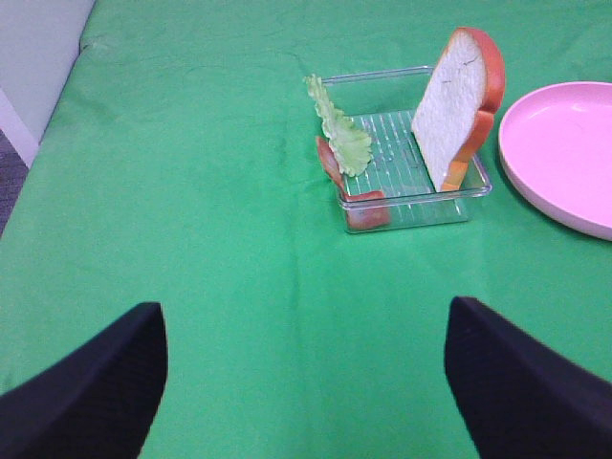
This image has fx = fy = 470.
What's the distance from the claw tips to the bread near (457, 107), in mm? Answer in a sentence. Measured at the fingertips, my distance to the bread near (457, 107) is 357 mm.
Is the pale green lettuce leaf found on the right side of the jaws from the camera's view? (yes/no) yes
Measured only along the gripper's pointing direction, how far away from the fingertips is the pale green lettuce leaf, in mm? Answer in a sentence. The pale green lettuce leaf lies ahead of the gripper tips, along the gripper axis, by 409 mm.
